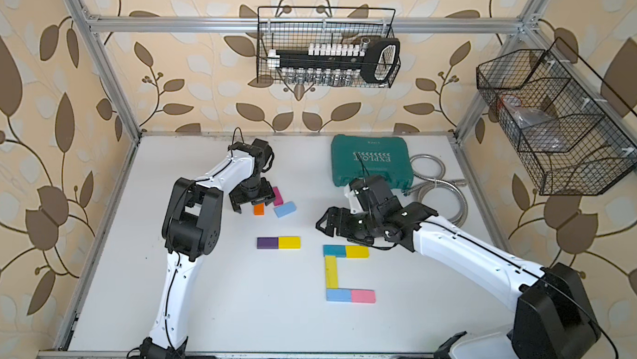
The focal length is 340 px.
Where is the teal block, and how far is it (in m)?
(327, 251), 0.942 m
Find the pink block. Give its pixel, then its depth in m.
(359, 296), 0.852 m
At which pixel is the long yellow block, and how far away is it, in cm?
(332, 261), 91.9 cm
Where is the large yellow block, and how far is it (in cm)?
(290, 242), 95.0 cm
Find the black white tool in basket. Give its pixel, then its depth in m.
(377, 60), 0.854 m
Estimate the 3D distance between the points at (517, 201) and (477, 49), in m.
0.46
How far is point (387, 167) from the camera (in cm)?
107.8
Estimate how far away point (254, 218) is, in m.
1.02
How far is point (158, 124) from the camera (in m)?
1.25
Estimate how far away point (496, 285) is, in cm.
47.2
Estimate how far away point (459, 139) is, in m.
1.24
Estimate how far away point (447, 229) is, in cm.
55.7
